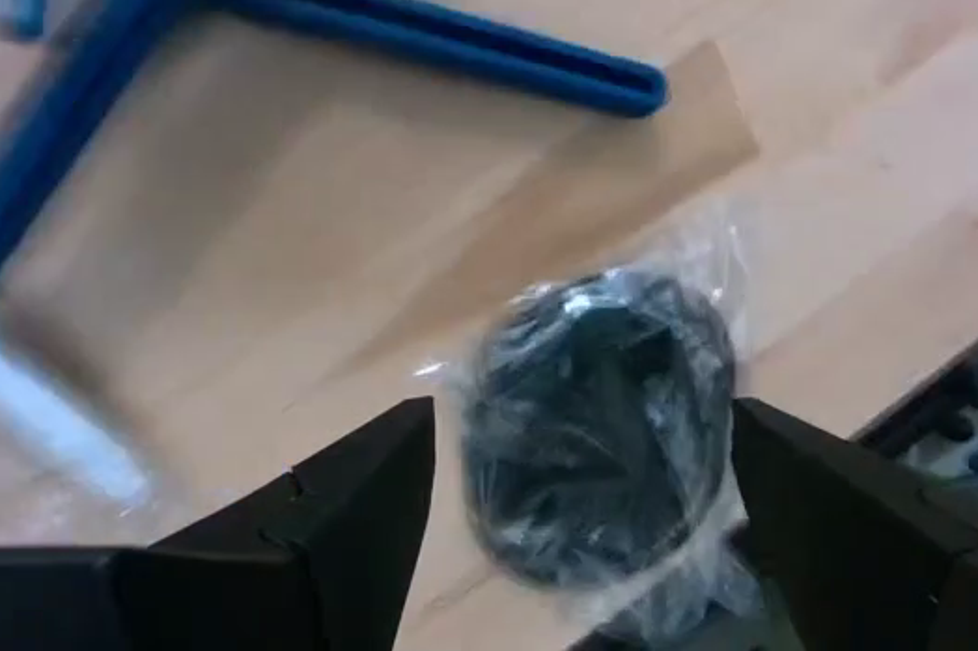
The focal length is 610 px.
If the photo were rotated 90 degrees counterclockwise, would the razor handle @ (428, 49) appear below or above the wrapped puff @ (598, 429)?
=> Below
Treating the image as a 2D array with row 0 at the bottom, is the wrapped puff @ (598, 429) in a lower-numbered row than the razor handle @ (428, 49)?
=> Yes
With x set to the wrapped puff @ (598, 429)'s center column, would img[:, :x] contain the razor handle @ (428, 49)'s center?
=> Yes
